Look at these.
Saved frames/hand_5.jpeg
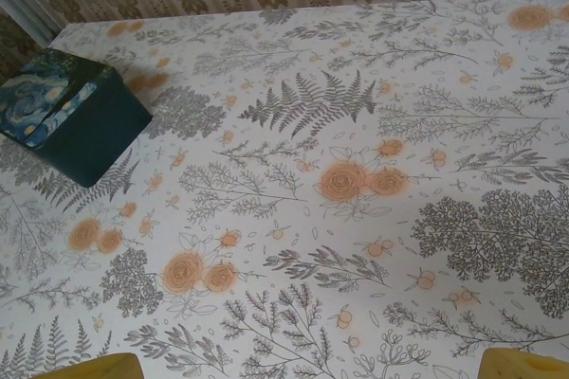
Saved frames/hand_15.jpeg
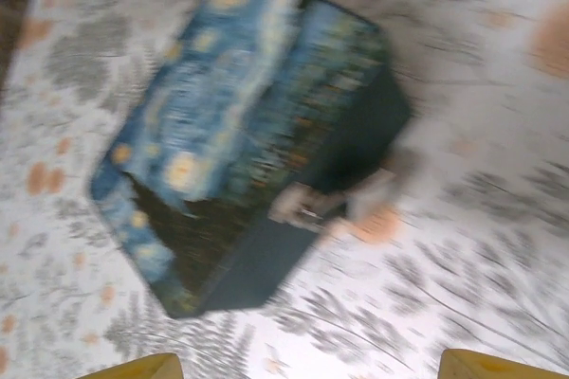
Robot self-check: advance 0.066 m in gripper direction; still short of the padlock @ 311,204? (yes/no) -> yes
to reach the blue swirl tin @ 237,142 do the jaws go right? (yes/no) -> no
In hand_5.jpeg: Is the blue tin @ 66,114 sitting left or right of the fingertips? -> left
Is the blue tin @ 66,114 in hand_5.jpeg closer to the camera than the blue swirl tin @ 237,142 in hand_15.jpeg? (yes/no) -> no
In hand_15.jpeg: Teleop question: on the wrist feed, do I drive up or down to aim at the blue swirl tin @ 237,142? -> up
